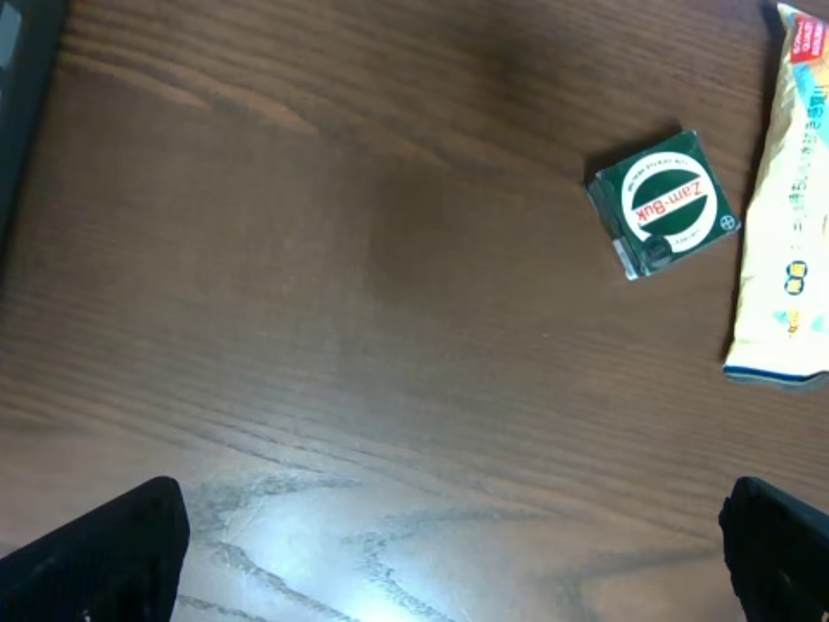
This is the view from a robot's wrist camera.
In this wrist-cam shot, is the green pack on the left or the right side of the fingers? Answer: right
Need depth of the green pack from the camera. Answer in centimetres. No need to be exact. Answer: 30
